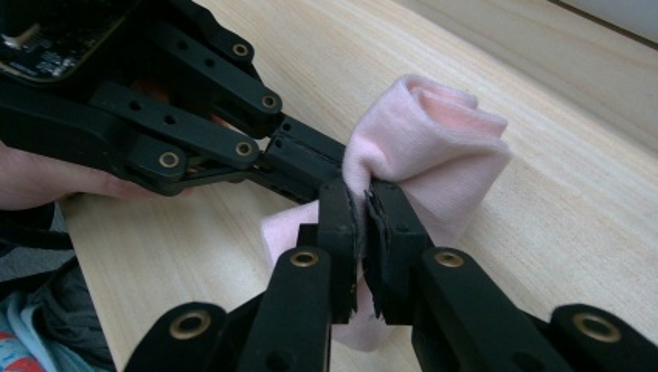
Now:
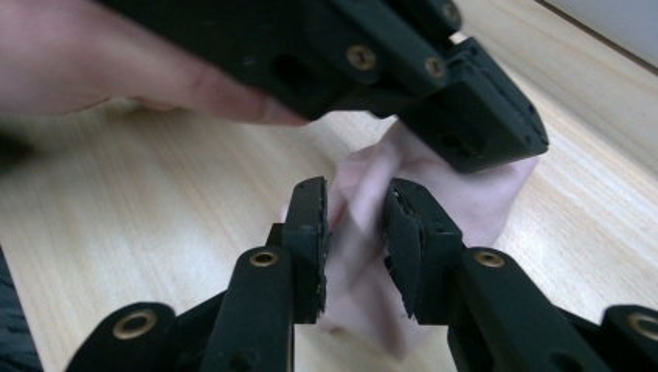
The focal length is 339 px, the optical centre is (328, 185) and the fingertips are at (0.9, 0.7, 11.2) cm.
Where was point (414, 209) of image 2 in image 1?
[384, 209]
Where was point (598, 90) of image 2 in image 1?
[598, 76]
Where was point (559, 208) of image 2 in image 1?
[556, 198]
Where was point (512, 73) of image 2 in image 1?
[508, 69]
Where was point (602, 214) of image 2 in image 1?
[603, 202]
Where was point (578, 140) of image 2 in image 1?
[575, 129]
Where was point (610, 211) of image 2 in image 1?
[611, 198]
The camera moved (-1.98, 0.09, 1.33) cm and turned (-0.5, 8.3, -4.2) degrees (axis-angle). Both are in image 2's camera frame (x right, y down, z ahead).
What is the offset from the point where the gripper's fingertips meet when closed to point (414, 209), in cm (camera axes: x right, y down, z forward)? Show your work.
Match in image 1: (384, 209)
Lens distortion: small
With the camera's turn undone = (384, 209) rotated by (0.5, -8.3, 4.2) degrees = (333, 208)
Disparity in x = 333 - 414 = -81 px
Pixels from centre = 333 - 328 = 5 px
Depth = (focal length * move right - pixels from centre * move ahead) / disparity = (339 * (-1.98) - 5 * 1.33) / (-81) = (-671.22 - 6.65) / (-81) = -677.87 / (-81) = 8.4 cm
Right of the camera = (x - centre x) * depth / focal length = (414 - 328) * 8.4 / 339 = 2.1 cm
Down from the camera = (y - centre y) * depth / focal length = (209 - 185) * 8.4 / 339 = 0.6 cm
Offset = (right, down, depth) - fingertips = (2.1, 0.6, 8.4) - (0.9, 0.7, 11.2) = (1.2, -0.1, -2.8) cm
Between the fingers? maybe
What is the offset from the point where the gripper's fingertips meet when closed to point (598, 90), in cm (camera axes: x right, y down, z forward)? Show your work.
Match in image 1: (598, 76)
Lens distortion: small
With the camera's turn undone = (598, 76) rotated by (0.5, -8.3, 4.2) degrees = (533, 100)
Disparity in x = 533 - 598 = -65 px
Pixels from centre = 533 - 328 = 205 px
Depth = (focal length * move right - pixels from centre * move ahead) / disparity = (339 * (-1.98) - 205 * 1.33) / (-65) = (-671.22 - 272.65) / (-65) = -943.87 / (-65) = 14.5 cm
Right of the camera ~ 11.7 cm
Down from the camera ~ -4.1 cm
Offset = (right, down, depth) - fingertips = (11.7, -4.1, 14.5) - (0.9, 0.7, 11.2) = (10.8, -4.8, 3.3) cm
Between the fingers? no
